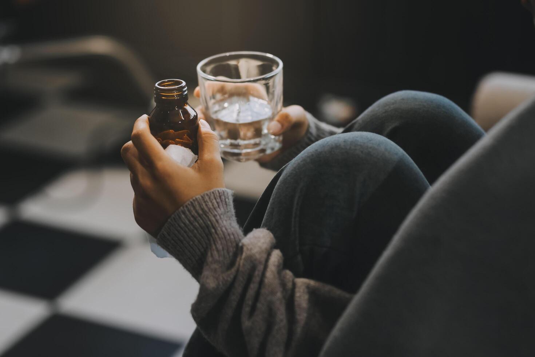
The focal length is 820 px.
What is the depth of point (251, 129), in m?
0.799
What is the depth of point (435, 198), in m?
0.587
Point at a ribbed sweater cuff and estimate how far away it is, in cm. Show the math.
Pixel: (202, 231)
Opposite edges: (176, 258), (232, 191)
Apparent span = sqrt((232 - 176)**2 + (258 - 191)**2) = 87 px
True span ~ 7.0 cm
Depth = focal length * true span / apparent span = 820 * 7.0 / 87 = 66.0 cm
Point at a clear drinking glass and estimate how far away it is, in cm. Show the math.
Pixel: (242, 101)
Opposite edges: (235, 52), (249, 159)
Apparent span = sqrt((249 - 235)**2 + (159 - 52)**2) = 108 px
True span ~ 10.5 cm
Depth = focal length * true span / apparent span = 820 * 10.5 / 108 = 79.7 cm
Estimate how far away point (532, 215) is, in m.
0.576
